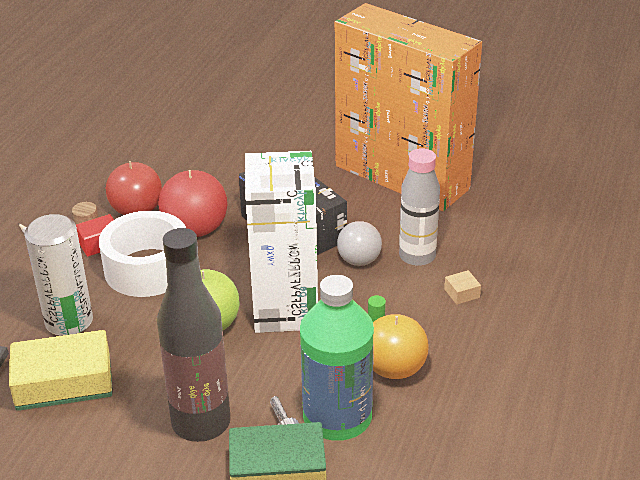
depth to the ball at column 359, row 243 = 1267 millimetres
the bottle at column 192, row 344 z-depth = 1008 millimetres
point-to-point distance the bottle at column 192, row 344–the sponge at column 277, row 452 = 131 millimetres
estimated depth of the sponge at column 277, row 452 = 1030 millimetres
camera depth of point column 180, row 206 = 1302 millimetres
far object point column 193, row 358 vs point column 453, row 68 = Point column 453, row 68
